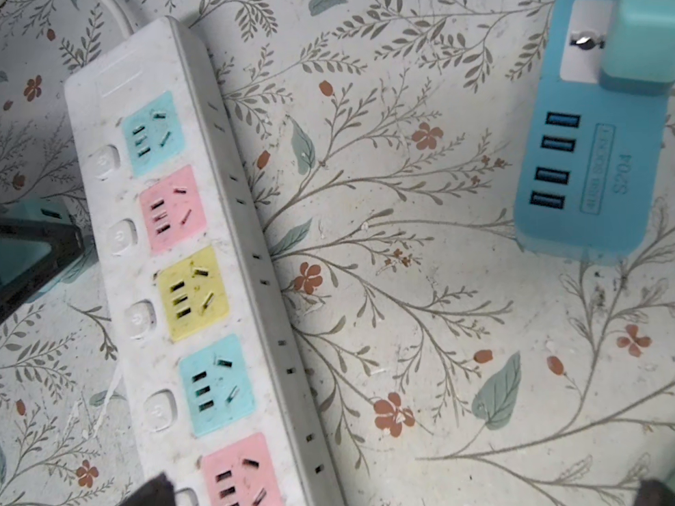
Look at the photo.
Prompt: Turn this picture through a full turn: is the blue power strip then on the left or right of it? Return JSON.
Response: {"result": "right"}

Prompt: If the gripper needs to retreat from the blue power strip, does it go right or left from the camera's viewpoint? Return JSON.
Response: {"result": "left"}

